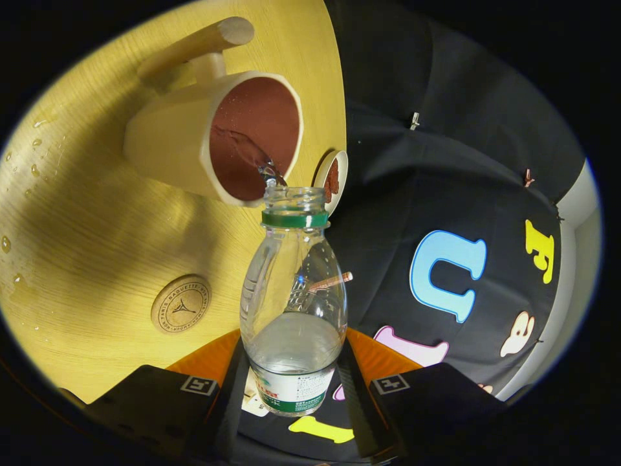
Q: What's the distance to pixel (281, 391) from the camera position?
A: about 0.094 m
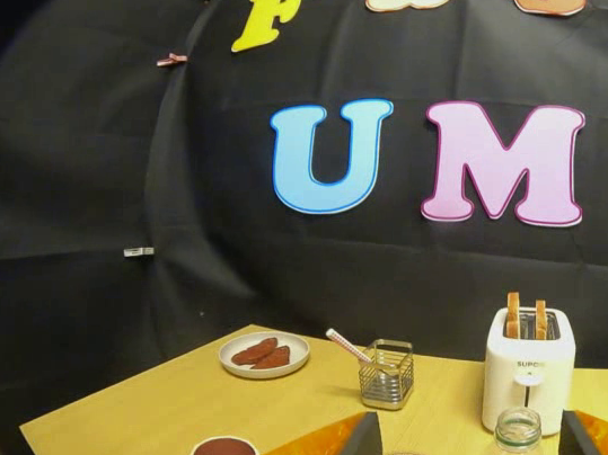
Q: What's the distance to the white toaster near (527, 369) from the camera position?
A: about 0.357 m
